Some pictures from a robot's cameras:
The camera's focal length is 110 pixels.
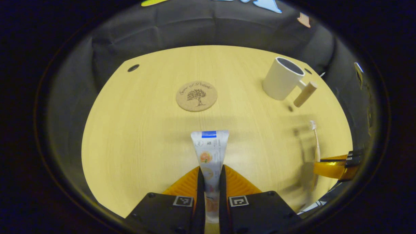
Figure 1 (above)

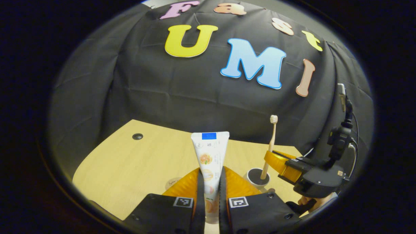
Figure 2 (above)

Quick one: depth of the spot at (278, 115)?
69.2 cm

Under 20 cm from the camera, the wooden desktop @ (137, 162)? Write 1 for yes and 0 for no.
0

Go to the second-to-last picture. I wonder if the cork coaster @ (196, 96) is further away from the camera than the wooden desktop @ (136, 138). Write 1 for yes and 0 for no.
1

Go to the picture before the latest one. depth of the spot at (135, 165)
16.8 cm

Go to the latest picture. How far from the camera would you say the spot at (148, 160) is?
37.9 cm

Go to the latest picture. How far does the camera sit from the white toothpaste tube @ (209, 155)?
11.0 cm

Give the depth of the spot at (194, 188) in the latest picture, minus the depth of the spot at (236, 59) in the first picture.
-29.4 cm

